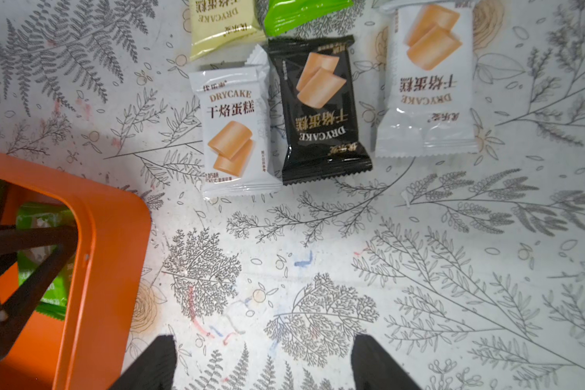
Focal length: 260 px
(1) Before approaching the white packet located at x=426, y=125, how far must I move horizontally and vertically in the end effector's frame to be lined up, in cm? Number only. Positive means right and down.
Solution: 9.4, -5.6
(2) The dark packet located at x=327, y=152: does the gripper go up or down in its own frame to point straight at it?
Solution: up
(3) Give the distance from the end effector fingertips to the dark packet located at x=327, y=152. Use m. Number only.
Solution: 0.108
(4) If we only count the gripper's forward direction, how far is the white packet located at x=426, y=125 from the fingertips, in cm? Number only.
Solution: 9.4
